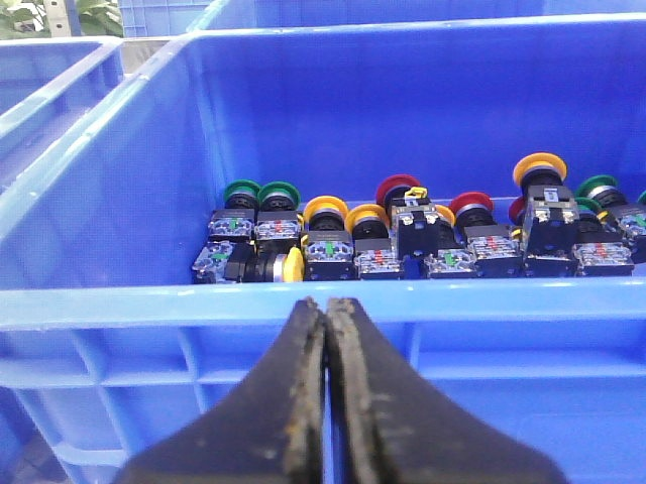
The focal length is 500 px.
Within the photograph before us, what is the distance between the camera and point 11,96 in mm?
414

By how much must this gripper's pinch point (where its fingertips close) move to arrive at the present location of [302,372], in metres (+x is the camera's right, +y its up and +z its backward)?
(-0.003, 0.009, 0.036)

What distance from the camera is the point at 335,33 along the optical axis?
1.261 ft

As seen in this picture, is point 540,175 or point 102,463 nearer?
point 102,463

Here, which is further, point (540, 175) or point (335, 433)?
point (540, 175)

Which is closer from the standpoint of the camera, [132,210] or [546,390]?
[546,390]

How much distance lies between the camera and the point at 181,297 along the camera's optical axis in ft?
0.437

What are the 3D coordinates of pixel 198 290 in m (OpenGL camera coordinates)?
(-0.034, -0.019, -0.135)

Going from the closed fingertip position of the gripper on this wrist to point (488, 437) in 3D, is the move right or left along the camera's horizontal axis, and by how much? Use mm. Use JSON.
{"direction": "right", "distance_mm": 20}

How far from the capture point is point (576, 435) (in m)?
0.177

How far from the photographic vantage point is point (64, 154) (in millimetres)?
213

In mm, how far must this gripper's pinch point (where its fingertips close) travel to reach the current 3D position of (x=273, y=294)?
26

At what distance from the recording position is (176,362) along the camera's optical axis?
14.9cm

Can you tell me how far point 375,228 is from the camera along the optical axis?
387 mm

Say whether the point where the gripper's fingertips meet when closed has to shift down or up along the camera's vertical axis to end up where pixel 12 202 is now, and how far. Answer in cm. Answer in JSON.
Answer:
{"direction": "up", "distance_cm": 4.0}

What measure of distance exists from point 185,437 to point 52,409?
0.138 meters

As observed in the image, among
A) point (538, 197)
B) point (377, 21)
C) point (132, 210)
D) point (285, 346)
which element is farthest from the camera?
point (377, 21)

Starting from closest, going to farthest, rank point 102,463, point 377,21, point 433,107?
point 102,463 → point 433,107 → point 377,21

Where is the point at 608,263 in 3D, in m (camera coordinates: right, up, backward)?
(0.196, -0.029, -0.347)

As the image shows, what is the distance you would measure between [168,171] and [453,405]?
11.20 inches

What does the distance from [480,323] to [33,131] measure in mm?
253

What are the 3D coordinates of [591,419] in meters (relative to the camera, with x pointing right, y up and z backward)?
(0.091, -0.067, -0.171)

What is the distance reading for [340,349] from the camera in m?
0.092

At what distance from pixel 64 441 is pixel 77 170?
10.8cm

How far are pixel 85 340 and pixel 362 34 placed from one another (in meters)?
0.317

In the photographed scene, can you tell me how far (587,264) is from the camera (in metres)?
0.348

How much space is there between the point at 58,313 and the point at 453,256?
0.279 meters
